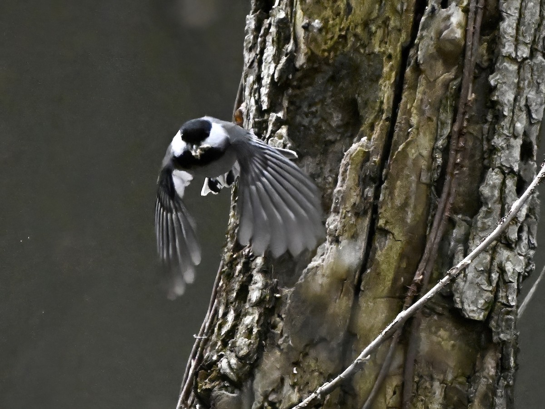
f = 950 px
> Depth estimate for the black-capped chickadee at (258, 198), please.
0.493 m
